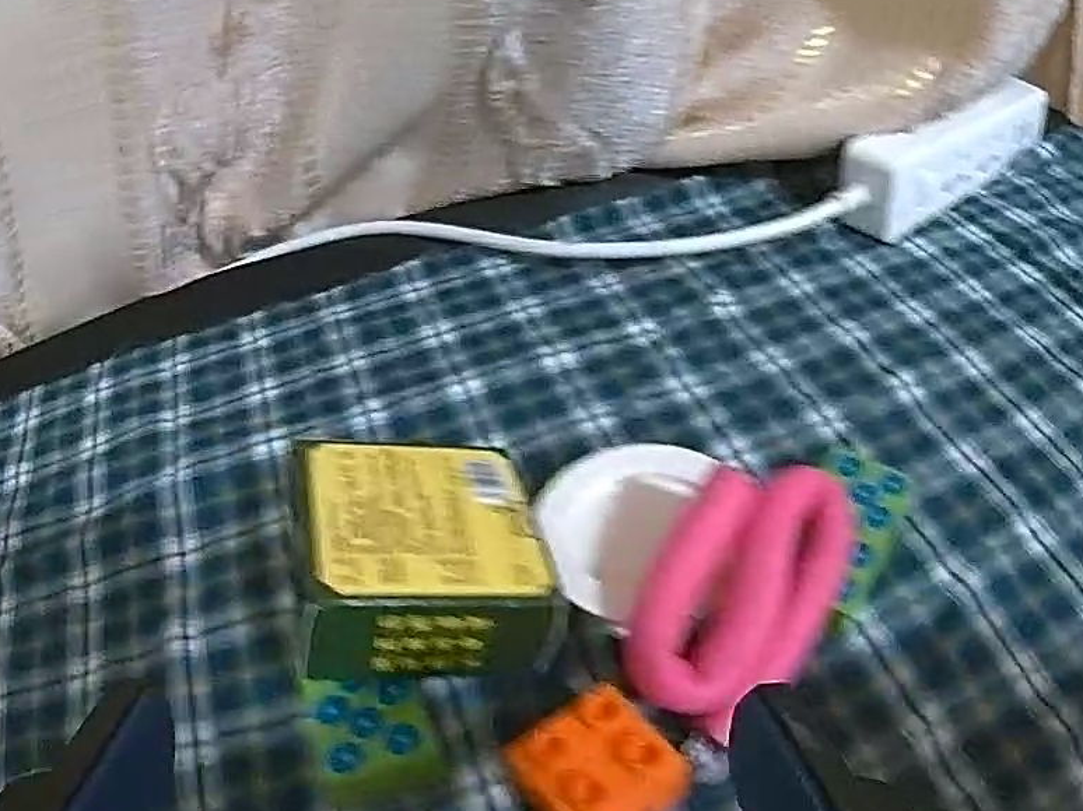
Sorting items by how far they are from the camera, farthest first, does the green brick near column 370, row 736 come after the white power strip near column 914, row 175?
Yes.

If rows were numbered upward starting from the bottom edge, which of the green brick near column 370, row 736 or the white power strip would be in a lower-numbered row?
The green brick.

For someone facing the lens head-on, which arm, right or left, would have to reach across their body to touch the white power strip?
Right.

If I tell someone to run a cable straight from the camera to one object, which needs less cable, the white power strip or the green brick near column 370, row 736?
The green brick.

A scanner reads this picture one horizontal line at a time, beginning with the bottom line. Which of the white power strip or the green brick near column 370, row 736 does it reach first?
The green brick.

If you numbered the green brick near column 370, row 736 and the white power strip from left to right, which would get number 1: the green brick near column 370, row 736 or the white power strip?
The green brick.

